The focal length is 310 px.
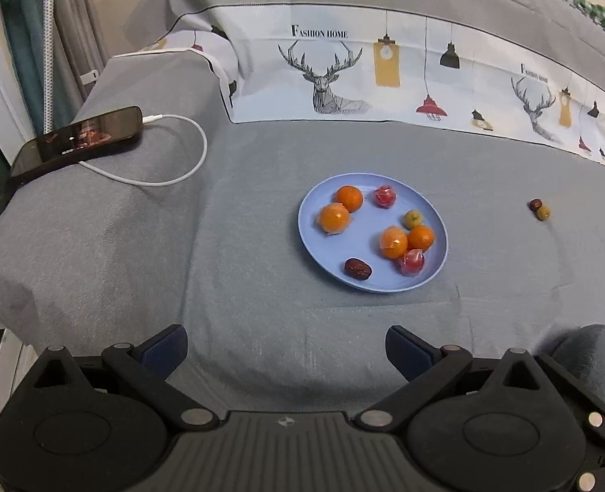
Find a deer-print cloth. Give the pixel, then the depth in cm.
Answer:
(380, 83), 60.7 cm

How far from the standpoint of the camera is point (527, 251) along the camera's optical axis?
1.262ft

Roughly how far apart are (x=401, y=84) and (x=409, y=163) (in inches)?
10.10

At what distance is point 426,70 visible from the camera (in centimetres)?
59.4

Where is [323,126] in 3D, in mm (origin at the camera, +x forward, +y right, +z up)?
(556, 42, 229)

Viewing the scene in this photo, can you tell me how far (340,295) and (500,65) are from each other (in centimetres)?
73.8

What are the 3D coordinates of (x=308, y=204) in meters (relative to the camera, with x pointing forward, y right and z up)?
(0.399, 0.007, 0.054)

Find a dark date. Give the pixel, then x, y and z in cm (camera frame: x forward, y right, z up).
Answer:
[357, 269], at (34.3, 6.3, -2.6)

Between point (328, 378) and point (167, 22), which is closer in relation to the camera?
point (328, 378)

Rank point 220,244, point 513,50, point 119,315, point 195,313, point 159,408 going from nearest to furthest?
point 159,408, point 119,315, point 195,313, point 220,244, point 513,50

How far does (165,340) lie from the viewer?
0.110 metres

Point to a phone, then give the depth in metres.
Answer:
[78, 140], 0.242 metres

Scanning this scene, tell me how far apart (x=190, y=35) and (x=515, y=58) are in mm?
796

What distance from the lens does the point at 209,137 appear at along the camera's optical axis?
0.447m

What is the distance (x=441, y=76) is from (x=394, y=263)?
0.537 meters

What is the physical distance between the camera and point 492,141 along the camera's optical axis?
0.563m

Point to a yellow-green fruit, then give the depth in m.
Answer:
[413,218], 0.393 m

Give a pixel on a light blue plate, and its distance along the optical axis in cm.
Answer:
(363, 245), 38.1 cm

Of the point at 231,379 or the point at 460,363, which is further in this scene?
the point at 231,379

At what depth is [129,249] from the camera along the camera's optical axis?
23.1cm

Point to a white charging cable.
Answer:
(175, 180)

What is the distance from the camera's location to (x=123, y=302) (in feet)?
0.679

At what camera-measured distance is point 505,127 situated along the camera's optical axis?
601mm
